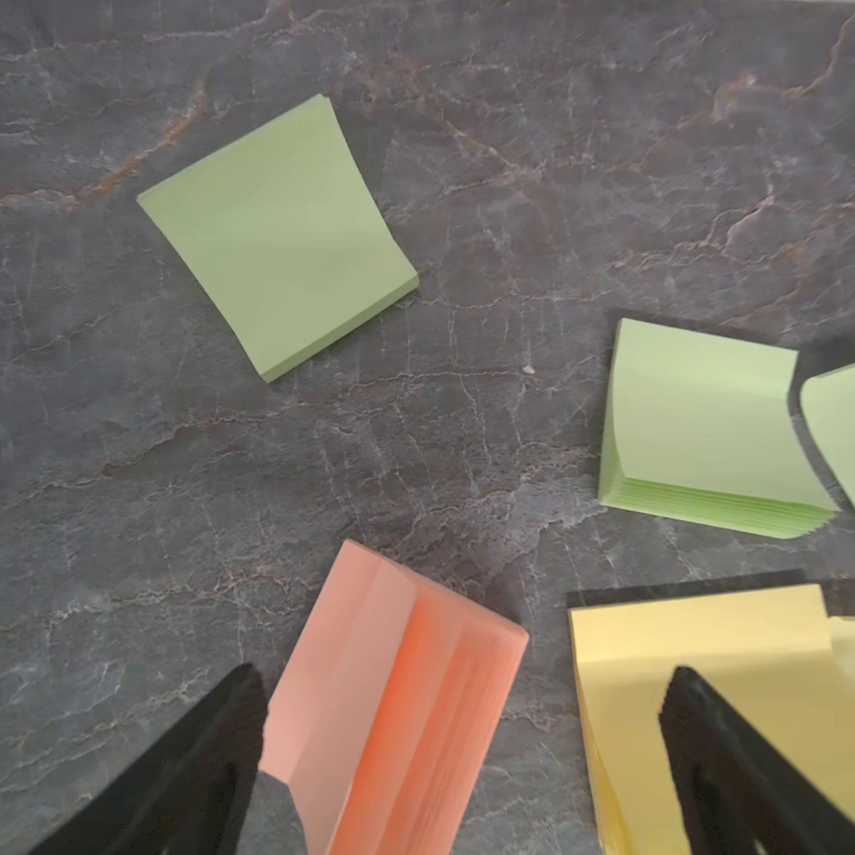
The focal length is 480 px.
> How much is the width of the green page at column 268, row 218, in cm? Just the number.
7.4
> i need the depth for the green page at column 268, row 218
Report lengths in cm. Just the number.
18.5
